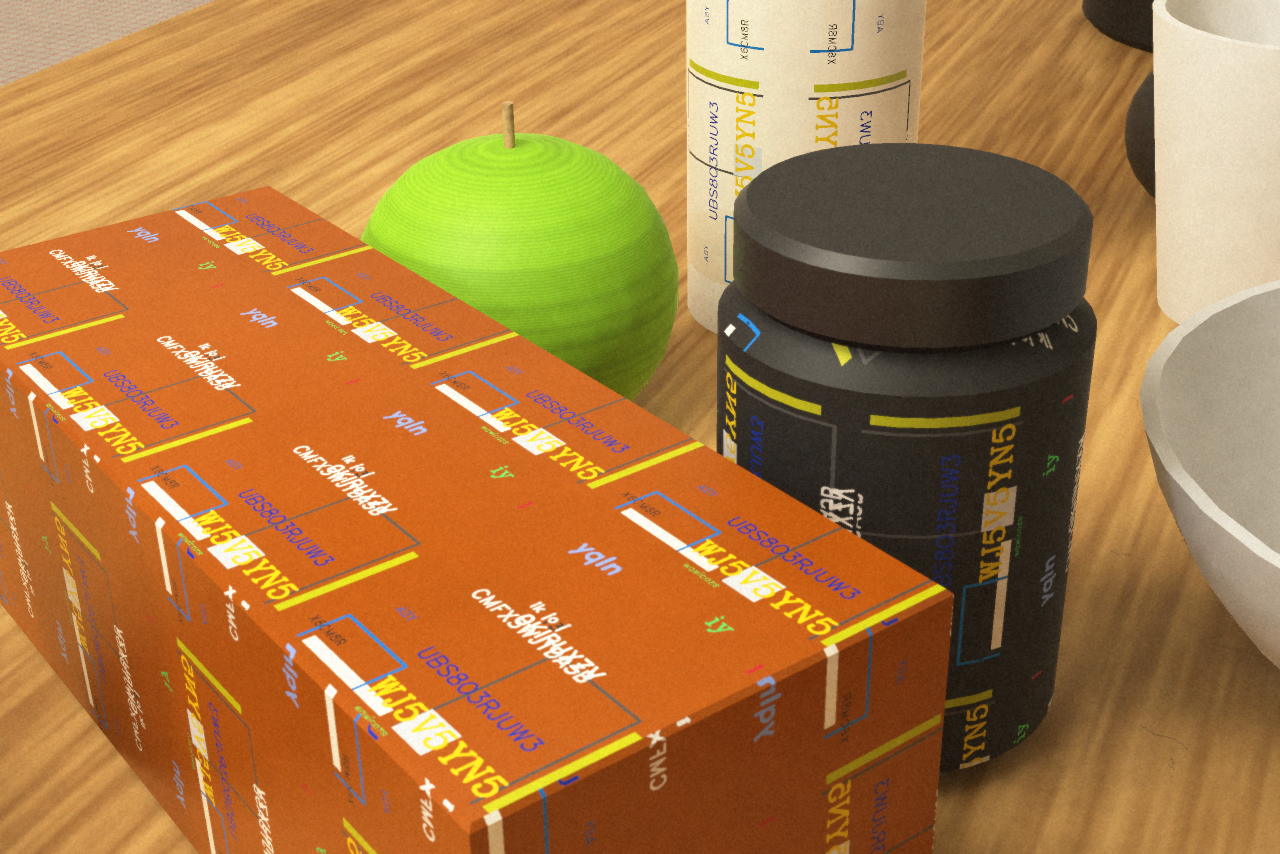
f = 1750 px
### Can you tell me which is farther away, the point at (x=613, y=378) or the point at (x=355, y=473)?
the point at (x=613, y=378)

### Give me the direct distance from the point at (x=607, y=261) to the jar at (x=924, y=389). In mm, please. A rough figure will do. Say it as you would aloud.
one hundred thirty millimetres

### the point at (x=607, y=261) vs the point at (x=686, y=533), which is further away
the point at (x=607, y=261)

### What distance is the jar at (x=924, y=389) from the camera at in mm? A rough figure will do. Say it as you would aloud.
two hundred sixty-four millimetres

### Distance from camera to the point at (x=502, y=256) minus distance to the point at (x=967, y=312): what is it in mm? A rough figure will do. Say it as you would aloud.
one hundred twelve millimetres

### In this picture, how far from the camera is the point at (x=561, y=562) in mm? A rough figure will do. Say it as you would aloud.
two hundred forty-three millimetres

### What's the 3D distance the point at (x=502, y=256) to the point at (x=613, y=378) in mm? A rough figure will do. Say it as you would aloud.
thirty-nine millimetres

